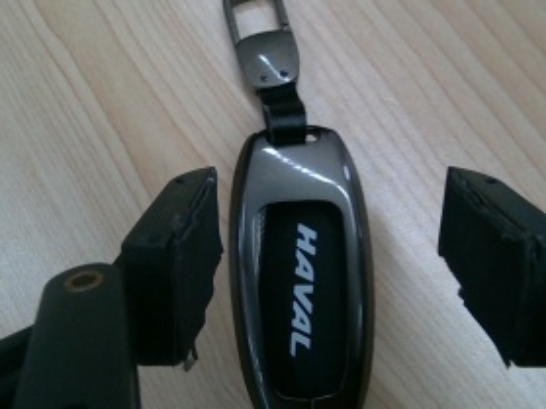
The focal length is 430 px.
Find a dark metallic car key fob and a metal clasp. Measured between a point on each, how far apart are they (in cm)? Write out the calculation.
Dark metallic car key fob: at (300, 239), depth ≈ 12.3 cm
Metal clasp: at (265, 49), depth ≈ 14.3 cm
Offset in the image plane ≈ 6.2 cm
Depth offset = 14.3 - 12.3 = 2.0 cm
Distance = √(offset in the image plane² + depth offset²) = √(6.2² + 2.0²) = 6.5 cm
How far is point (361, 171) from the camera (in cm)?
14.3
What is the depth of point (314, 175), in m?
0.124
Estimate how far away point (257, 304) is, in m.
0.119
